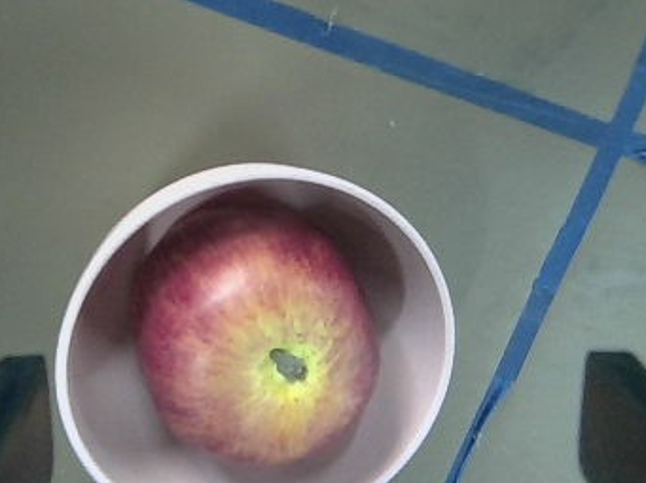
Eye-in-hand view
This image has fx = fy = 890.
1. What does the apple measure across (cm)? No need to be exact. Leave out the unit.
7
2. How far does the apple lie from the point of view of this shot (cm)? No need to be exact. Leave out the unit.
25
